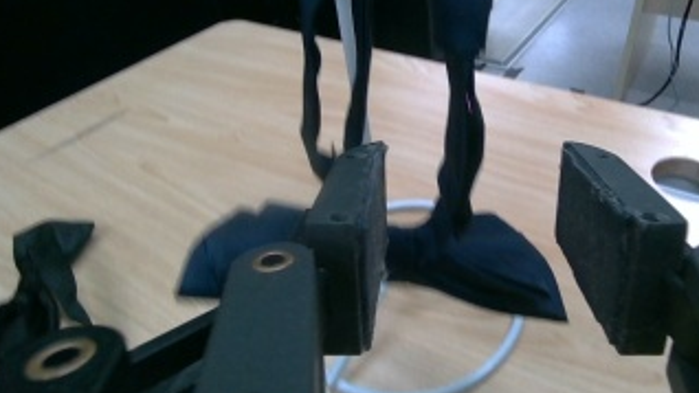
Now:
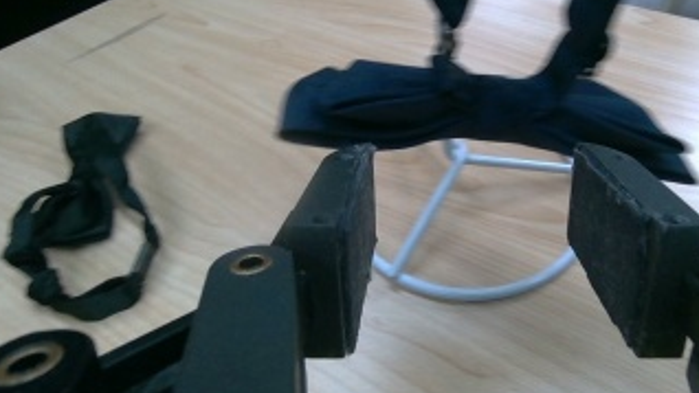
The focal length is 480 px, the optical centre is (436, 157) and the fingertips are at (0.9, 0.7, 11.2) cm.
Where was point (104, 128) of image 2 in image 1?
[55, 238]
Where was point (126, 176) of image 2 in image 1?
[74, 288]
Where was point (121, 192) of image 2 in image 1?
[67, 305]
